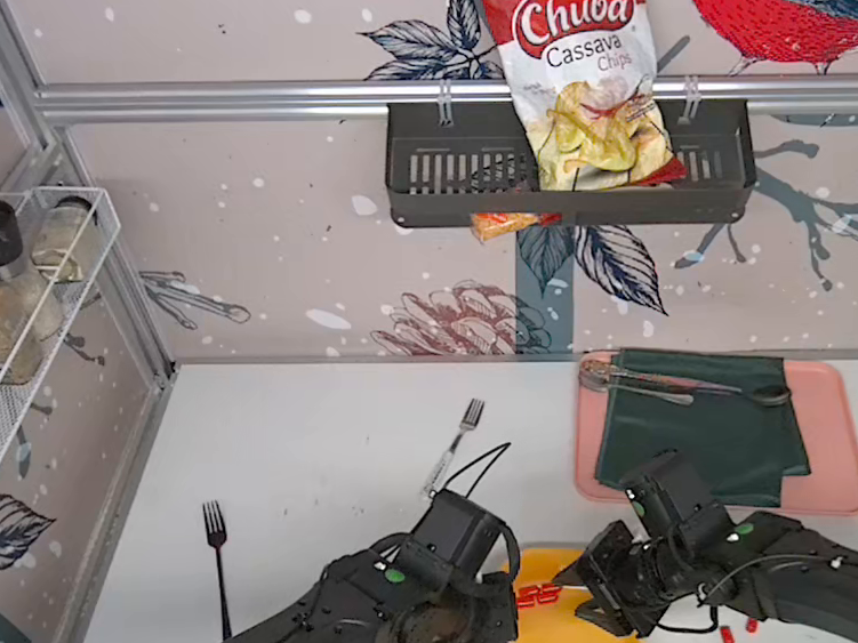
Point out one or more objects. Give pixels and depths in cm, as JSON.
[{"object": "black fork", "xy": [213, 513], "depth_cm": 105.1}, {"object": "silver fork", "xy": [472, 418], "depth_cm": 115.8}, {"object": "dark green cloth napkin", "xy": [666, 416], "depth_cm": 116.8}, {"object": "iridescent metal spoon", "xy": [602, 376], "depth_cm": 120.5}]
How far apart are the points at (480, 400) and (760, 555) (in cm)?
59.6
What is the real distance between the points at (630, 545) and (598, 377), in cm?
42.7
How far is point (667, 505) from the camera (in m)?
0.72
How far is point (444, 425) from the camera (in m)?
1.16
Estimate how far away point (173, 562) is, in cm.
101.4
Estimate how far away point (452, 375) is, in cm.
125.8
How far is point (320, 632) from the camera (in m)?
0.56
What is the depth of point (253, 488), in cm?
111.1
